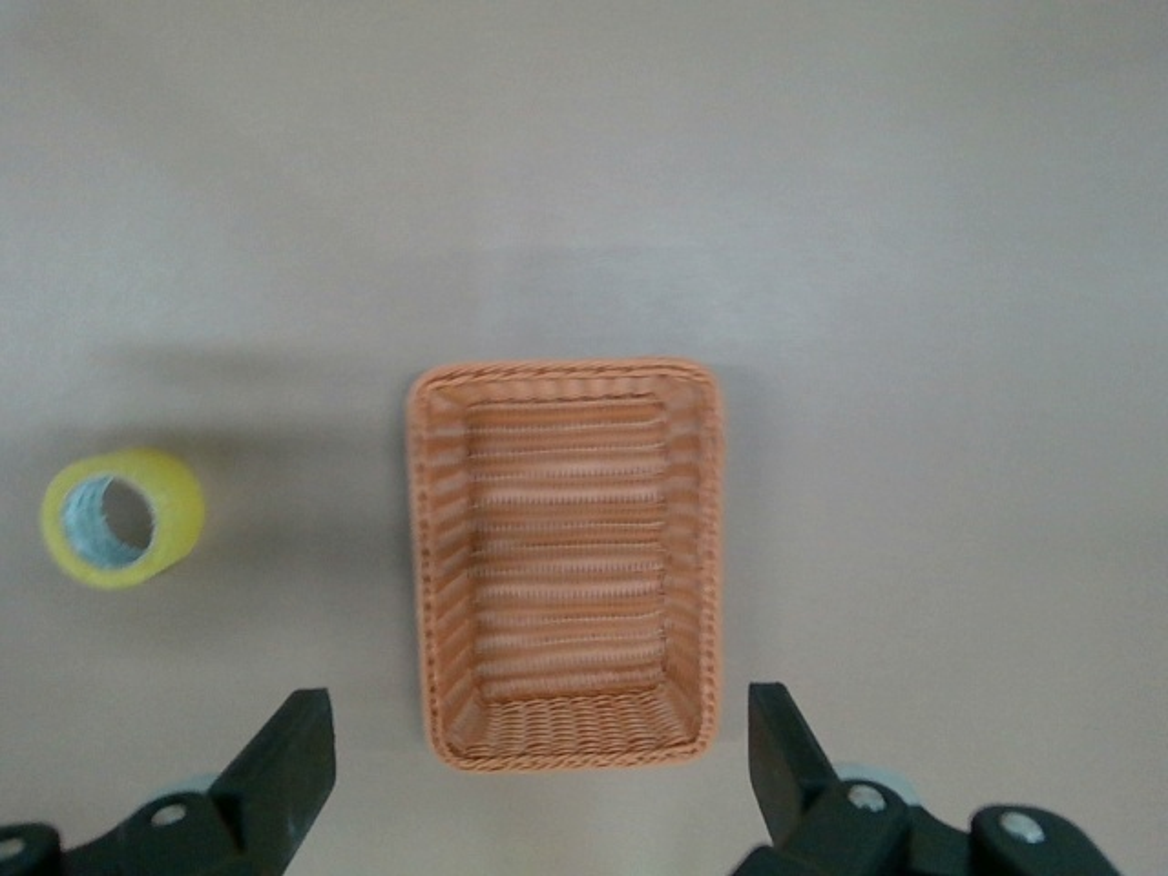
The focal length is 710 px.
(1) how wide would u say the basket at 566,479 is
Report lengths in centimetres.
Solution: It measures about 24.5cm.
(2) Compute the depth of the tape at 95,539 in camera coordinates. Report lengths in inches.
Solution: Somewhere near 23.1in.
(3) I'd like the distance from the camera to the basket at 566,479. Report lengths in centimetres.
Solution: Depth: 61.7cm.
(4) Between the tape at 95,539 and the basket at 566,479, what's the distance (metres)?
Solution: It comes to 0.399m.
